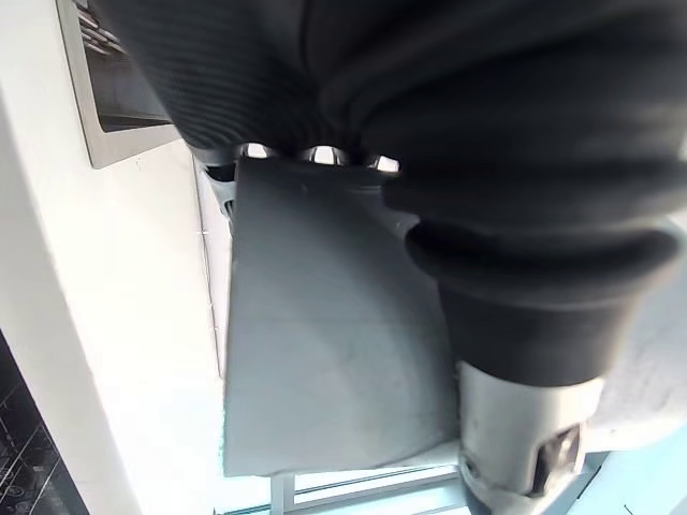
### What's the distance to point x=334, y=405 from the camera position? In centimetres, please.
7.3

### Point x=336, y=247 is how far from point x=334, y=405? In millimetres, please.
36

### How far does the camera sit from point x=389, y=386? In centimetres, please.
7.5

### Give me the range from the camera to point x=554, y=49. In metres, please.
0.042

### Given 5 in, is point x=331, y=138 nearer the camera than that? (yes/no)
yes

